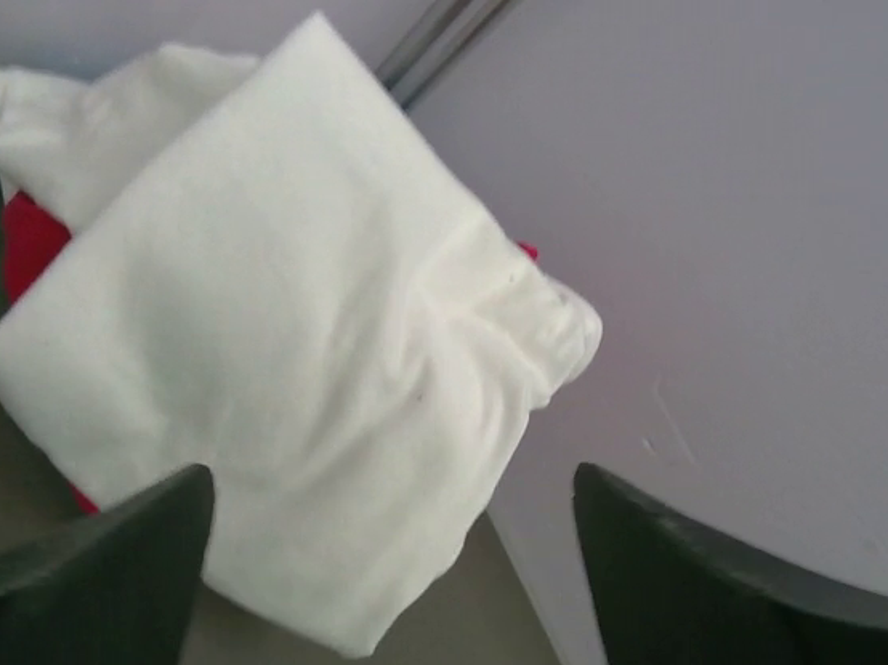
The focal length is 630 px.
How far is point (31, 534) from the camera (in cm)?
27.7
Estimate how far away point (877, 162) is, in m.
0.32
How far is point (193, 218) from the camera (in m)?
0.22
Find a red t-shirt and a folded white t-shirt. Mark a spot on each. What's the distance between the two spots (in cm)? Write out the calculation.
Red t-shirt: pixel (32, 241), depth ≈ 26.5 cm
Folded white t-shirt: pixel (281, 321), depth ≈ 23.5 cm
Offset in the image plane ≈ 11.9 cm
Depth offset = 26.5 - 23.5 = 3.0 cm
Straight-line distance = √(offset in the image plane² + depth offset²) = √(11.9² + 3.0²) = 12.3 cm
